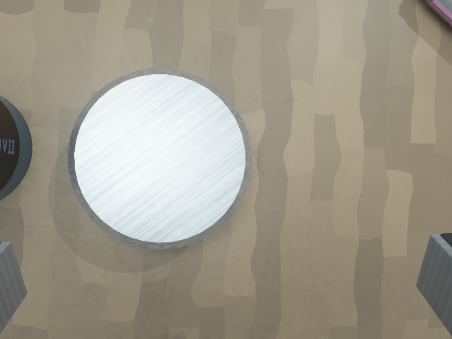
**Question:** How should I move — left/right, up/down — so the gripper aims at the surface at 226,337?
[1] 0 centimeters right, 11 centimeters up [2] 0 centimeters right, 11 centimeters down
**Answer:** [2] 0 centimeters right, 11 centimeters down

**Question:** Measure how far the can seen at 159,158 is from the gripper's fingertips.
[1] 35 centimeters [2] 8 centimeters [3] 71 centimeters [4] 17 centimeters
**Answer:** [2] 8 centimeters

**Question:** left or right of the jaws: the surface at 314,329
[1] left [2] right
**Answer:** [2] right

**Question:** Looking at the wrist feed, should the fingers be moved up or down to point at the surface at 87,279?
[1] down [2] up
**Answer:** [1] down

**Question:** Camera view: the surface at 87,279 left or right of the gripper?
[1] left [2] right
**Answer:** [1] left

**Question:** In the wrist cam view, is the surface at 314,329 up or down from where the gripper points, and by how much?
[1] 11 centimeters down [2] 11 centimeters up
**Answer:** [1] 11 centimeters down

